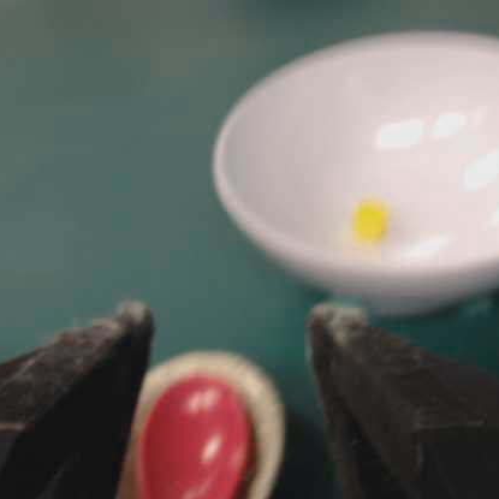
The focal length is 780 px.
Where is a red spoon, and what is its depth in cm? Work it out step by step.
Location: (196, 433)
Edge pixels: (138, 465), (248, 465)
Apparent size = 248 - 138 = 110 px
True size ≈ 3.8 cm
Distance = focal length * true size / apparent size = 780 * 3.8 / 110 = 26.9 cm
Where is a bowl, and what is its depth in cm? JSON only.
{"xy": [488, 144], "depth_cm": 35.8}
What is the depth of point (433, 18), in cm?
50.1
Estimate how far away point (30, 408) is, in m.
0.096
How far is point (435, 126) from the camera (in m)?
0.362
